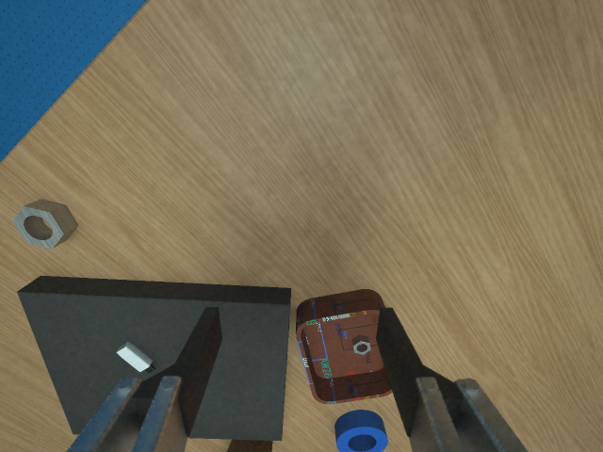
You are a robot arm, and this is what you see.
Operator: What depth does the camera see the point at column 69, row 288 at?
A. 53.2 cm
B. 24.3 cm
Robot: B. 24.3 cm
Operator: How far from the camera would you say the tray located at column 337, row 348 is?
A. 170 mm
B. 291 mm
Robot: B. 291 mm
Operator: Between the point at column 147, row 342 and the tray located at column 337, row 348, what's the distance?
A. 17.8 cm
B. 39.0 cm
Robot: A. 17.8 cm
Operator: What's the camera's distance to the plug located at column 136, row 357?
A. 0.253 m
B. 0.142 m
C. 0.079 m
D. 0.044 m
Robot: A. 0.253 m
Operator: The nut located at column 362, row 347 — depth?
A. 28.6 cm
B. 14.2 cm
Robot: A. 28.6 cm
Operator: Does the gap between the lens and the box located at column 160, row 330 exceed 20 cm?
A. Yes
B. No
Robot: A. Yes
